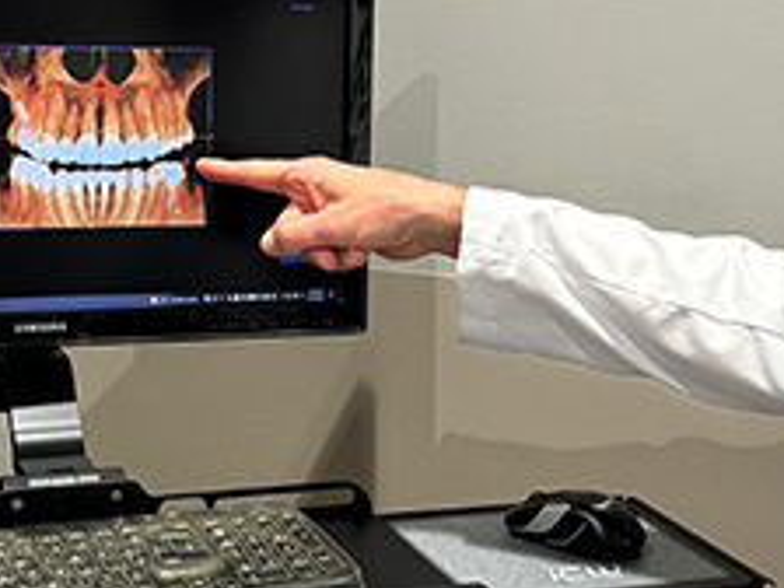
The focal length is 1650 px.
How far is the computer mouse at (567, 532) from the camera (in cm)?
143.7
